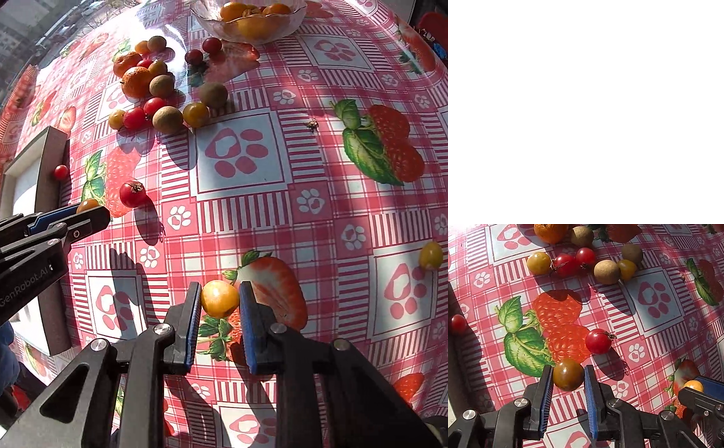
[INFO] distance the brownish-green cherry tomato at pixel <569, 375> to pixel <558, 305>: 7.3 centimetres
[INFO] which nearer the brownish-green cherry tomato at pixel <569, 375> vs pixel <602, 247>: The brownish-green cherry tomato at pixel <569, 375>
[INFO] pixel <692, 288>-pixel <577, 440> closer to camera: Pixel <577, 440>
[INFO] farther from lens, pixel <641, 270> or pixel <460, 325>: Pixel <641, 270>
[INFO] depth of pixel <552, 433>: 13.9 centimetres
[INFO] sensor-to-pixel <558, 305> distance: 15.6 centimetres
